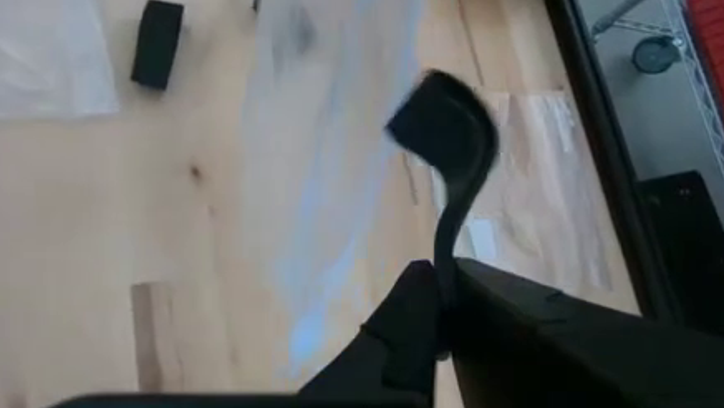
<question>Give the 3D distance separating pixel 196,310 and pixel 390,309. Answer in inches. A rough figure will do. Digits only.</question>
<answer>9</answer>
<question>Pixel 14,400 — depth? Answer in inches. A rough figure will do. Digits only.</question>
<answer>10</answer>
<question>Give me the depth of pixel 368,357. Answer in inches. A rough figure will do. Digits only.</question>
<answer>3</answer>
<question>So how far away from us is pixel 439,277 in this picture? Answer in inches. A rough figure will do. Digits only.</question>
<answer>4</answer>
<question>Is pixel 390,309 more in the foreground than pixel 196,310?</question>
<answer>Yes</answer>
<question>Give me the range from the camera to pixel 121,121. Answer in inches. A rough figure will do. Digits only.</question>
<answer>12</answer>
